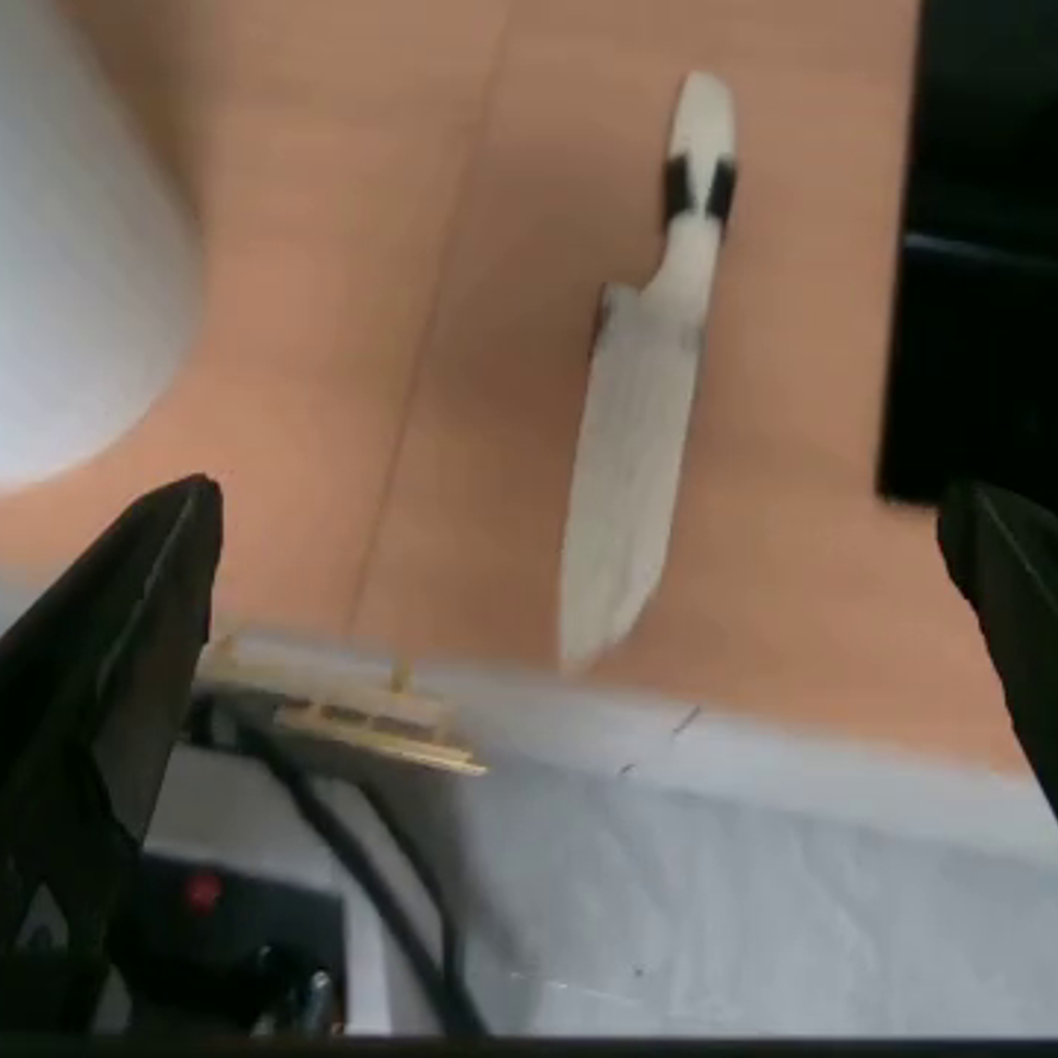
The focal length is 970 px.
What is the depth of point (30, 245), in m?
0.314
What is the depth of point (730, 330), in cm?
41.1
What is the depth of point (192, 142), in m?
0.442
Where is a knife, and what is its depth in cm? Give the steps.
Pixel: (642, 398)
Edge pixels: (592, 364), (696, 383)
Size in the image = √((696 - 592)² + (383 - 364)²) = 106 px
Physical size ≈ 4.4 cm
Depth = focal length × physical size / size in the image = 970 × 4.4 / 106 = 40.3 cm
